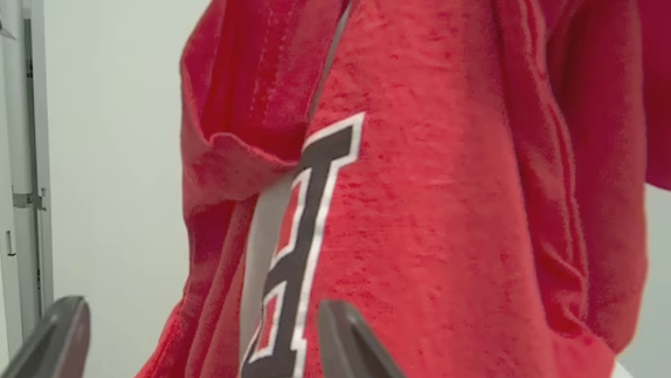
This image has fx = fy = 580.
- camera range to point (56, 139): 838mm.
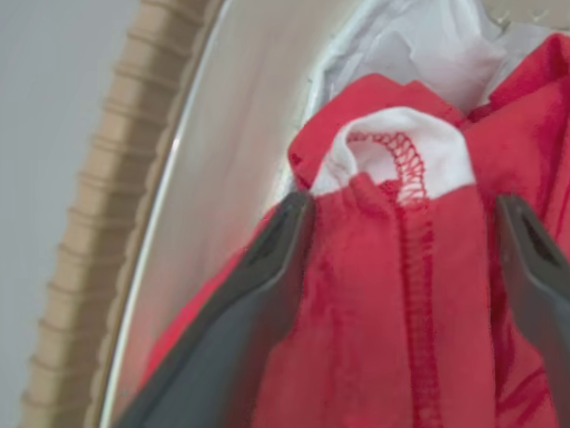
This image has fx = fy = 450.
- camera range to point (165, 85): 122mm.
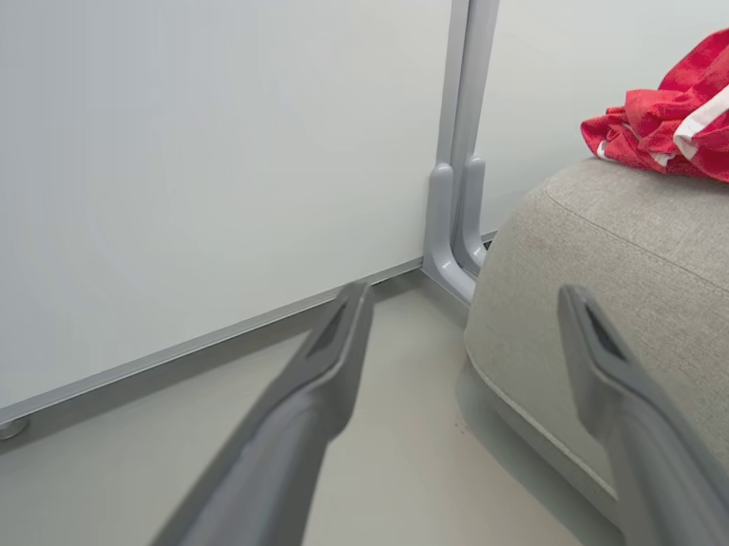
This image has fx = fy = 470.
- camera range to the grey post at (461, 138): 743mm.
